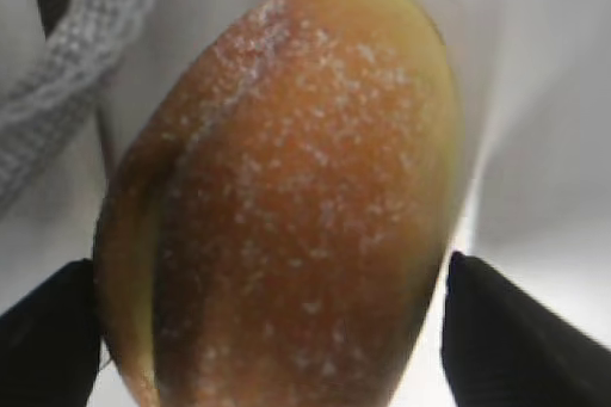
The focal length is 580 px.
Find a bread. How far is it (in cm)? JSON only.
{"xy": [272, 233], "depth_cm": 9.5}
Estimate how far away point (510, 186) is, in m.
0.133
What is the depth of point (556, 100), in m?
0.124
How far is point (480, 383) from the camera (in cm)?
10.3
